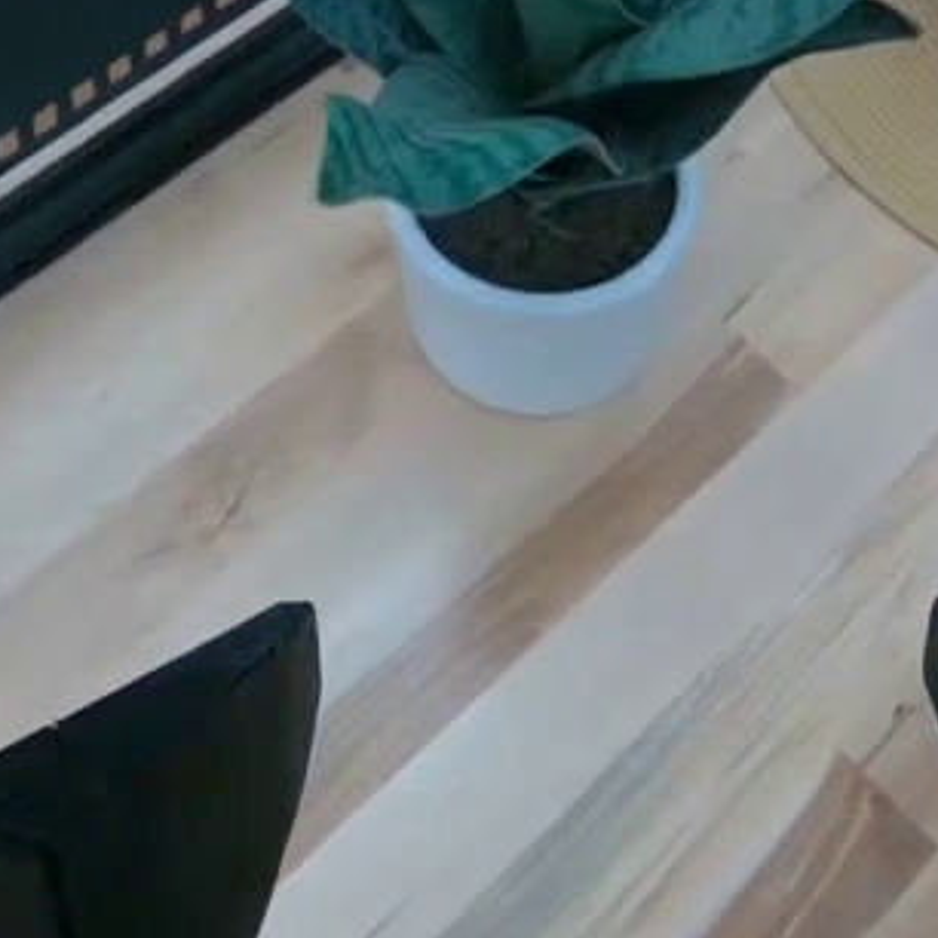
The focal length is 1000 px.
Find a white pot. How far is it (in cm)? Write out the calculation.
Position in the image: (541, 354)
Endpoints: (412, 319), (679, 280)
Size in the image = sqrt((679 - 412)**2 + (319 - 280)**2) = 270 px
Real size ~ 8.7 cm
Depth = focal length * real size / size in the image = 1000 * 8.7 / 270 = 32.2 cm
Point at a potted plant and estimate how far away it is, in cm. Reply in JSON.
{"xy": [568, 35], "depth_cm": 22.3}
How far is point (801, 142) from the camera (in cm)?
39.5
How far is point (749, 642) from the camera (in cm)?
32.5
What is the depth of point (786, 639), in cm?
32.5
